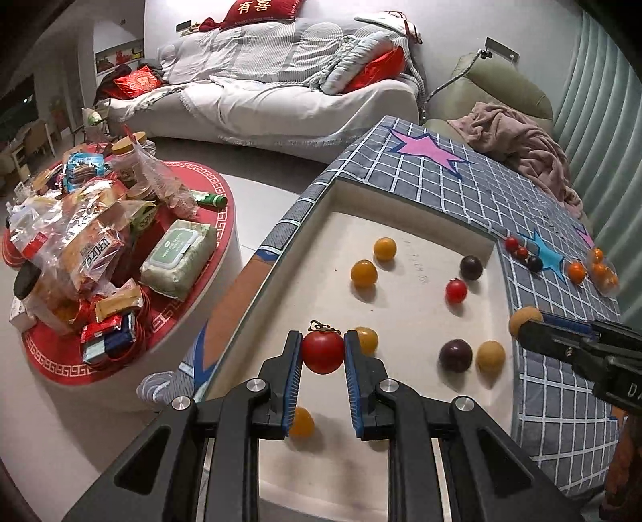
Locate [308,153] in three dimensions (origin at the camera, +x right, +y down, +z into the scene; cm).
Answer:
(-7.1, -57.8, 107.7)

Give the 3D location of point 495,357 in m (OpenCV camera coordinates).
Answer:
(0.143, 0.069, 0.162)

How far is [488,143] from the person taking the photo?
2.381 feet

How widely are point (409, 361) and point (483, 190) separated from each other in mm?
396

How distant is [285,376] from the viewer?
0.281 ft

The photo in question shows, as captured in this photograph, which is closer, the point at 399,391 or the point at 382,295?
the point at 399,391

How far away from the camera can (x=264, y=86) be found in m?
1.013

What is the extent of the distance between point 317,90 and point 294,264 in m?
1.188

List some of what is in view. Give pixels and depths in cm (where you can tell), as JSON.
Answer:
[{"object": "white tray", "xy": [405, 209], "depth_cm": 26.2}, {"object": "red round table", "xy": [181, 312], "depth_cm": 38.0}, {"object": "white sofa", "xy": [281, 91], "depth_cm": 96.0}, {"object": "red cherry tomato", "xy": [322, 353], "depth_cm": 10.8}, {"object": "pink blanket", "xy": [521, 148]}]

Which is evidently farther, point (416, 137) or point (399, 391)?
point (416, 137)

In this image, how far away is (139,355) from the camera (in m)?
0.300

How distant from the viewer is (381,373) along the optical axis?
3.56 inches

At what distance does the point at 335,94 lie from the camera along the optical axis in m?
0.947

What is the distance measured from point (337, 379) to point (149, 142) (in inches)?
28.24

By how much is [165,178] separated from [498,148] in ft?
3.833

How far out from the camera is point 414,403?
6.8 centimetres

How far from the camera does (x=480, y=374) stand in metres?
0.171

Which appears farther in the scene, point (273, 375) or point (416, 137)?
point (416, 137)
